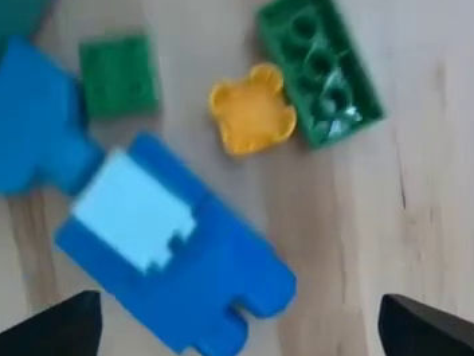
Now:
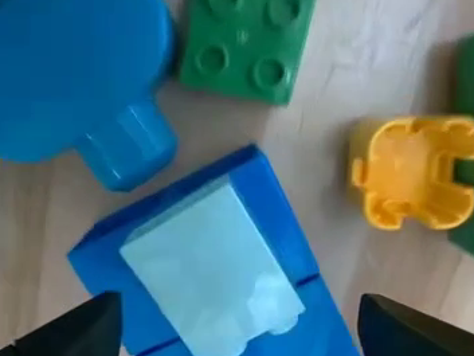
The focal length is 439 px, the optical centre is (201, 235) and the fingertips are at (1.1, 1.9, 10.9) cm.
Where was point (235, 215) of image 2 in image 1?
[130, 170]
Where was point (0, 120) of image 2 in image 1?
out of view
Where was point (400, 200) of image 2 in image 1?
[257, 133]
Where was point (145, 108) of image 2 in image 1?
[72, 134]
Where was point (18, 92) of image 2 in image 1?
out of view
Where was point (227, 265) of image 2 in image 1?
[138, 202]
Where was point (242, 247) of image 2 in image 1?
[145, 191]
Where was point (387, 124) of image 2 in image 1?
[217, 88]
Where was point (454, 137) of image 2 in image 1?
[267, 80]
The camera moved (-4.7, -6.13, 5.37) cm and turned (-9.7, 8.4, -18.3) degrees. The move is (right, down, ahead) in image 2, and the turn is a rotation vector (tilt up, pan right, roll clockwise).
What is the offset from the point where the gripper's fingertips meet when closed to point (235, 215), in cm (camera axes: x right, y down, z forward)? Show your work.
Match in image 1: (130, 170)
Lens distortion: small
Without the rotation = (130, 170) rotated by (9.7, -8.4, 18.3) degrees = (97, 57)
Parallax in y = 57 - 215 = -158 px
Pixels from centre = 57 - 235 = -178 px
Depth = (focal length * move down - pixels from centre * move ahead) / parallax = (439 * (-6.13) - (-178) * 5.37) / (-158) = (-2691.07 - (-955.86)) / (-158) = -1735.21 / (-158) = 11.0 cm
Right of the camera = (x - centre x) * depth / focal length = (235 - 201) * 11.0 / 439 = 0.9 cm
Down from the camera = (y - centre y) * depth / focal length = (215 - 235) * 11.0 / 439 = -0.5 cm
Offset = (right, down, depth) - fingertips = (0.9, -0.5, 11.0) - (1.1, 1.9, 10.9) = (-0.2, -2.4, 0.1) cm
Is that point where the fingertips would close? no
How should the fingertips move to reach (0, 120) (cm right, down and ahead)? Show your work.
Match in image 1: out of view, so can't triangulate
Depth ~ 11.4 cm
Right of the camera = (x - centre x) * depth / focal length = (0 - 201) * 11.4 / 439 = -5.2 cm
Down from the camera = (y - centre y) * depth / focal length = (120 - 235) * 11.4 / 439 = -3.0 cm
Offset = (right, down, depth) - fingertips = (-5.2, -3.0, 11.4) - (1.1, 1.9, 10.9) = (-6.3, -4.9, 0.5) cm
Is that point where the fingertips would close? no
